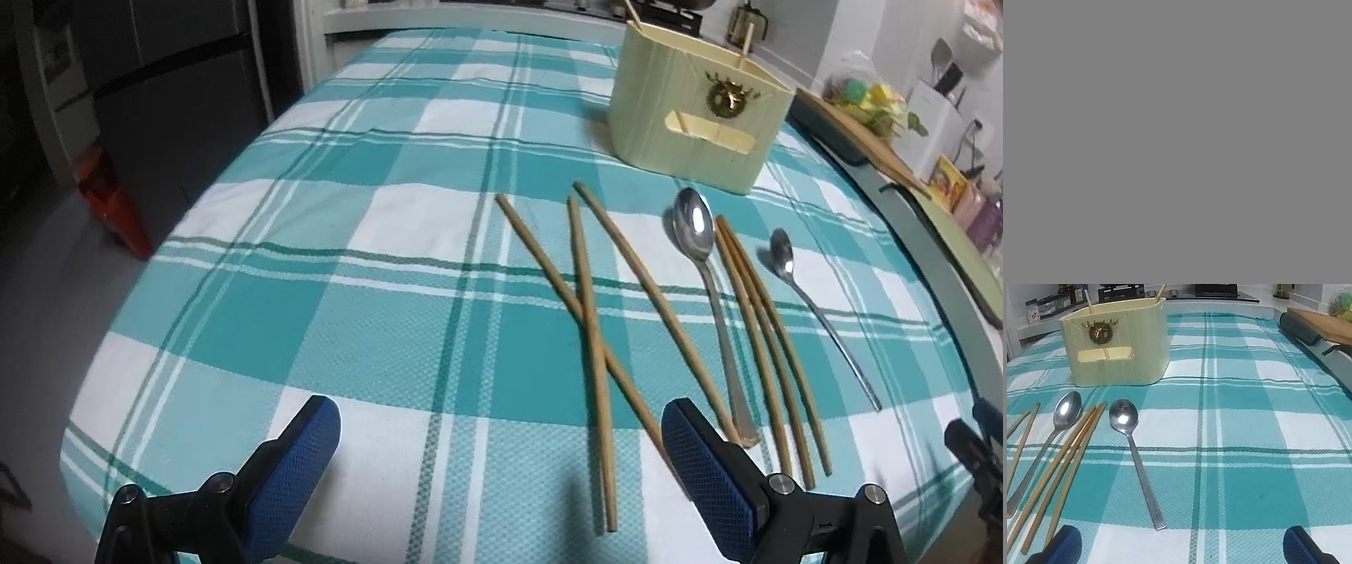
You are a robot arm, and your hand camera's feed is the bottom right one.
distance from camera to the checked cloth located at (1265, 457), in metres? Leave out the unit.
0.238
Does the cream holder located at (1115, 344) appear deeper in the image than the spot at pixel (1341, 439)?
yep
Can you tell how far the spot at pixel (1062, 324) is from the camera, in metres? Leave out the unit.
0.329
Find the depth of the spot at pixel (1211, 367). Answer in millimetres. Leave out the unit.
426
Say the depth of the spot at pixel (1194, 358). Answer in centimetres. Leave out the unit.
46.1
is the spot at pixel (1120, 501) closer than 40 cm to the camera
yep
